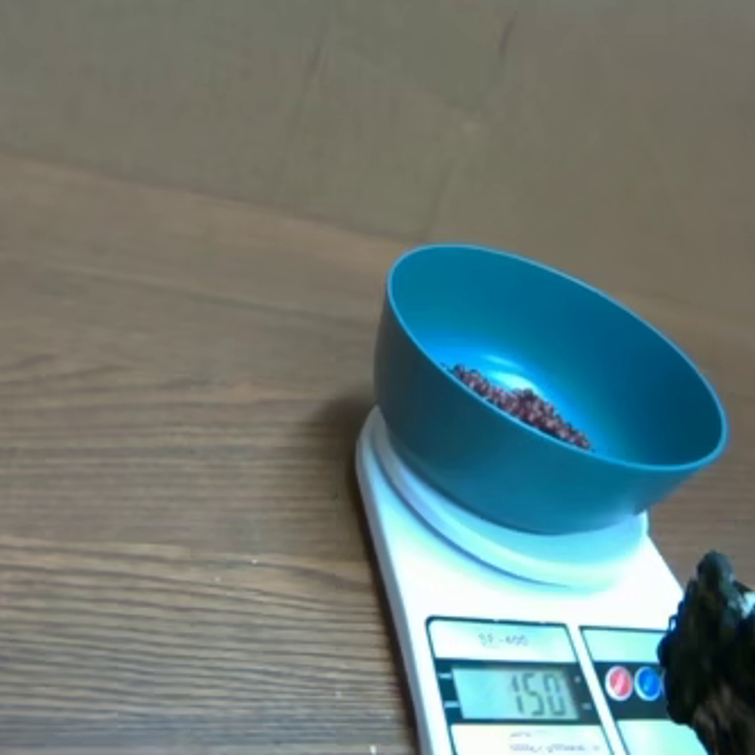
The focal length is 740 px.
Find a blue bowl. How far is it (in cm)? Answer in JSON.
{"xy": [488, 314], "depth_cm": 41.8}
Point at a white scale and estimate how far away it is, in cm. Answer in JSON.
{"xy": [529, 615], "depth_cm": 31.0}
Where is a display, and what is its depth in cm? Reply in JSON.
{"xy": [504, 694], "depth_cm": 27.8}
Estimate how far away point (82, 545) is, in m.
0.293
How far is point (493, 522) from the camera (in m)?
0.319
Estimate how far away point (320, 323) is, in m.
0.499
